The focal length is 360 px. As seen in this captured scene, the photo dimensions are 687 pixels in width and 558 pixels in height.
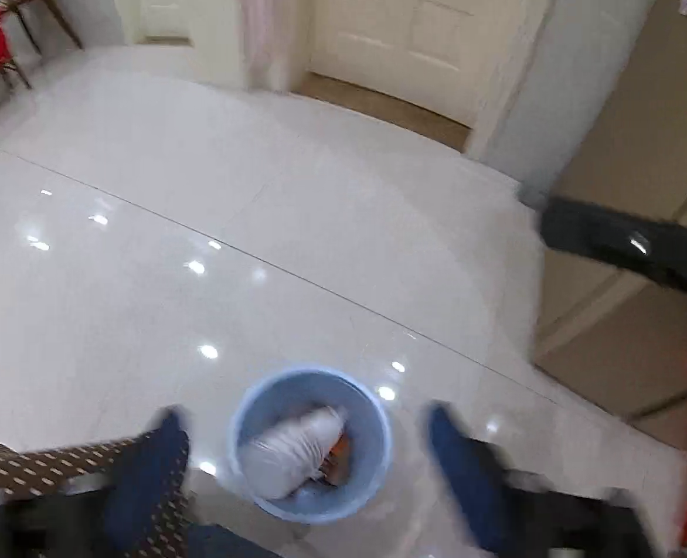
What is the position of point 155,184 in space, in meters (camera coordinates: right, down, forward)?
(-0.631, -0.339, 1.086)

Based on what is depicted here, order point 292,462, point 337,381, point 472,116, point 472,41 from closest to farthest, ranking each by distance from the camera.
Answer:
point 292,462, point 337,381, point 472,41, point 472,116

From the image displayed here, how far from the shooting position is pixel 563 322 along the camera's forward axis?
77.5 cm

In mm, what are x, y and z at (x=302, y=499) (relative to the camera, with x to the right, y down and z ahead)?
(-71, 421, 596)

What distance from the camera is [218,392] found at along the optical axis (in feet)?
2.509

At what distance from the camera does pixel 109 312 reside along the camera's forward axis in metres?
0.825

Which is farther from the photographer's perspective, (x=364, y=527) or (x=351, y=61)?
(x=351, y=61)

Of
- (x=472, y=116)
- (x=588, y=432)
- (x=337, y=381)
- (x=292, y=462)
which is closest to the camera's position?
(x=292, y=462)

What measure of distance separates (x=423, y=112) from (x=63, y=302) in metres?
1.597

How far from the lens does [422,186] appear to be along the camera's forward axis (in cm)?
121.8

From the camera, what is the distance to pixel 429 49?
126.6cm

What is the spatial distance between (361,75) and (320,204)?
832 mm

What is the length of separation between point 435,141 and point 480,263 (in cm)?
60.6

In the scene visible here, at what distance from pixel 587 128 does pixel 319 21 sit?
3.866ft

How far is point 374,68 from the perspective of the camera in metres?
1.441

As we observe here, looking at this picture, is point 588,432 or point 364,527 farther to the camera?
point 588,432

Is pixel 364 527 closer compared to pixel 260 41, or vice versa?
pixel 364 527

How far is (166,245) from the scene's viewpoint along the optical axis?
95.8 cm

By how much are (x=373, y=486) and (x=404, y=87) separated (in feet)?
5.115

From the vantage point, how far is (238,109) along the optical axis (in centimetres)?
136.2

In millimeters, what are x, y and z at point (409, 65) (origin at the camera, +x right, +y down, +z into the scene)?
(307, -934, 1364)

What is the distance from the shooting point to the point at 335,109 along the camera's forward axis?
1.416 meters

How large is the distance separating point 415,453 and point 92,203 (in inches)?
49.95
